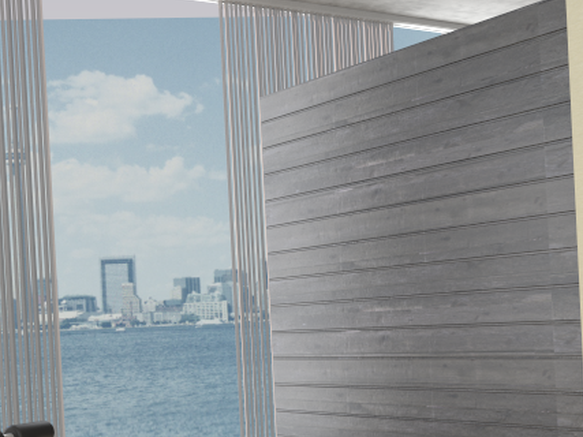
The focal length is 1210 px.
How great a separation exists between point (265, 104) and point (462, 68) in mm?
1498

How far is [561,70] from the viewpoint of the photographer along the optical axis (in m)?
4.18

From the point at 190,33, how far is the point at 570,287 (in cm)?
3220

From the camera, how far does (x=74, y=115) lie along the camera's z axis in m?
35.4

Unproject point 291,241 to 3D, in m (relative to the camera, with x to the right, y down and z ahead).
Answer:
(0.00, 0.11, 5.73)

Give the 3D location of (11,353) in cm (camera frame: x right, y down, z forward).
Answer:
(-127, 62, 572)

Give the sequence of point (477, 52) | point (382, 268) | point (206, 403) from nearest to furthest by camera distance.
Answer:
1. point (477, 52)
2. point (382, 268)
3. point (206, 403)

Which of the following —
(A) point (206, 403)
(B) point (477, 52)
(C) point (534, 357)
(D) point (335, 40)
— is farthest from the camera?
(A) point (206, 403)

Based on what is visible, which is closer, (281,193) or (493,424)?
(493,424)

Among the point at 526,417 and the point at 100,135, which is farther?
the point at 100,135

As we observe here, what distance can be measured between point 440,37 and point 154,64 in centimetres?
3132

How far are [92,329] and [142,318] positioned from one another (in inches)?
56.0

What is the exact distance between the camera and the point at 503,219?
14.6ft

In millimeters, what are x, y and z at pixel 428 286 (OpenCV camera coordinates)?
(545, 269, 4829)

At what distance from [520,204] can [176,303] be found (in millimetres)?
30999

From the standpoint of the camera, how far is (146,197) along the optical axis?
3523 cm

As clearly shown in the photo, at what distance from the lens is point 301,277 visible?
5665mm

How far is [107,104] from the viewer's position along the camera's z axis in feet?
116

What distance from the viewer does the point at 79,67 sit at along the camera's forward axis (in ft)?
117

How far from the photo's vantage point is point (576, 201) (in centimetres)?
288

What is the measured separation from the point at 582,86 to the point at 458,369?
200 cm

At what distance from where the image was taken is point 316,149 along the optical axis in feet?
18.2
